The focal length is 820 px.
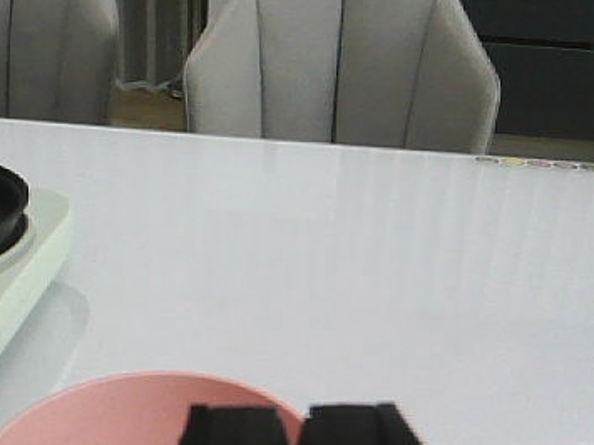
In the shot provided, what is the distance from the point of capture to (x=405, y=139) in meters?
1.330

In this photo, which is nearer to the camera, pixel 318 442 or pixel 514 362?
pixel 318 442

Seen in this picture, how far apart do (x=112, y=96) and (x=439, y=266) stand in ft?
3.364

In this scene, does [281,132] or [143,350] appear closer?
[143,350]

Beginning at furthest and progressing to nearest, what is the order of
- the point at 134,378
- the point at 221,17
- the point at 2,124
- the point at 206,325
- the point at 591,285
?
1. the point at 221,17
2. the point at 2,124
3. the point at 591,285
4. the point at 206,325
5. the point at 134,378

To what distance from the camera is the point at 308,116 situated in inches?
53.37

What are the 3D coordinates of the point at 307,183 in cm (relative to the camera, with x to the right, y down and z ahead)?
(1.0, -3.8, 79.4)

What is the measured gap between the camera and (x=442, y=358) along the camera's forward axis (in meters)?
0.512

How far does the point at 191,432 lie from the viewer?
0.112m

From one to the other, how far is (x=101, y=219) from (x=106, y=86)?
887mm

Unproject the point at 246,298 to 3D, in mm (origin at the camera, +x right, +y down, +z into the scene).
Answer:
(-35, 52, 564)

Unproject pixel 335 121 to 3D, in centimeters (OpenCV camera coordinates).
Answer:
(6.3, -16.7, 136.8)

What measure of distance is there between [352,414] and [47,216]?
0.441 metres

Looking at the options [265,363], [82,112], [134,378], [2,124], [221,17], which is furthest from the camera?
[82,112]

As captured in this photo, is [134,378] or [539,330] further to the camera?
[539,330]

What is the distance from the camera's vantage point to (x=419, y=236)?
69.1 centimetres

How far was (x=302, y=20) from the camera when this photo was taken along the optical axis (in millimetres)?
1335

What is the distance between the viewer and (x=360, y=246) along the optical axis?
2.177 feet

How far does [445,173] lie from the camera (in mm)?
853

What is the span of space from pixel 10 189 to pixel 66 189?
0.209 meters

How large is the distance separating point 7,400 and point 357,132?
0.986 m

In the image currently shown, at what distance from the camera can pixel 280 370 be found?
0.486m

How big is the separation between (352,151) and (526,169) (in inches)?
7.29
